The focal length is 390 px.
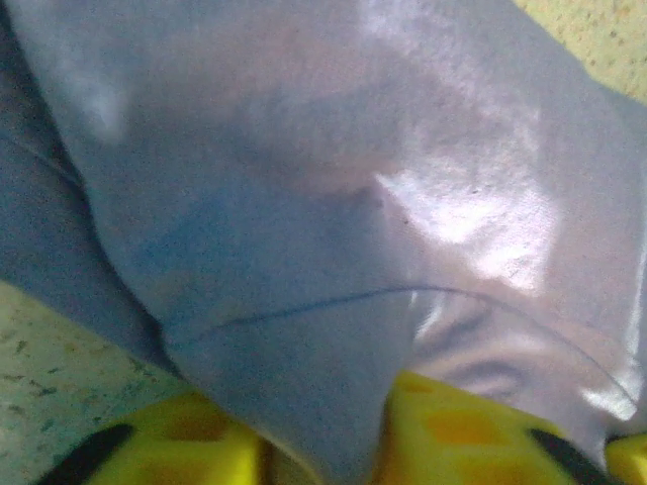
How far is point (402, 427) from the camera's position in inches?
2.57

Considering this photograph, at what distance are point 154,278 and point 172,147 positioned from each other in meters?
0.024

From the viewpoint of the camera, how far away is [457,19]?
0.099 metres

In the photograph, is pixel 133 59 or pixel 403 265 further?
pixel 403 265

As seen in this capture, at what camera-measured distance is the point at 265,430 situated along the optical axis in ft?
0.229

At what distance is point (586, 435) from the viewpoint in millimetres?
129

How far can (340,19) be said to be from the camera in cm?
8.6

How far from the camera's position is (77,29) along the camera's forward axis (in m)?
0.066

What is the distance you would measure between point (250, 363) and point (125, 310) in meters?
0.027

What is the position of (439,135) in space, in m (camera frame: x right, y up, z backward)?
(0.029, 0.026, -0.098)

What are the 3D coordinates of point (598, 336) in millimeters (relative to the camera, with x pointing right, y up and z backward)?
(92, -32, -130)

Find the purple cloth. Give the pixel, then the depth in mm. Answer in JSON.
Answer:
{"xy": [303, 202], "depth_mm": 79}

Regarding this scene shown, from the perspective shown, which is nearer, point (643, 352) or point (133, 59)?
point (133, 59)

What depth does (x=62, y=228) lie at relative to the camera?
7.0 cm

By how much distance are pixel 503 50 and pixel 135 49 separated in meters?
0.092

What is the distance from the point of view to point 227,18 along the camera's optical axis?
0.249 feet

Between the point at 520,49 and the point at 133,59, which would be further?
the point at 520,49

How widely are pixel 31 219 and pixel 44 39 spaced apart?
3.0cm
